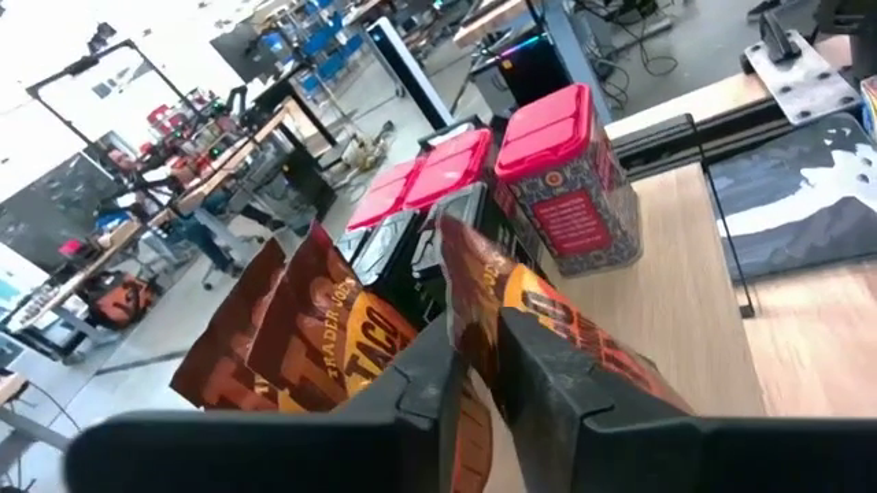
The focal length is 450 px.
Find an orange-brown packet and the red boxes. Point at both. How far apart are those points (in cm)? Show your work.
Orange-brown packet: at (528, 308), depth ≈ 9.8 cm
Red boxes: at (569, 178), depth ≈ 20.5 cm
Gap across the image ≈ 6.1 cm
Depth gap = 20.5 − 9.8 = 10.7 cm
Total distance = √(gap across the image² + depth gap²) = √(6.1² + 10.7²) = 12.3 cm
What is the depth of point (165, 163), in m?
3.340
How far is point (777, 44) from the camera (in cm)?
48.9
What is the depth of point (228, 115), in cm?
349.6
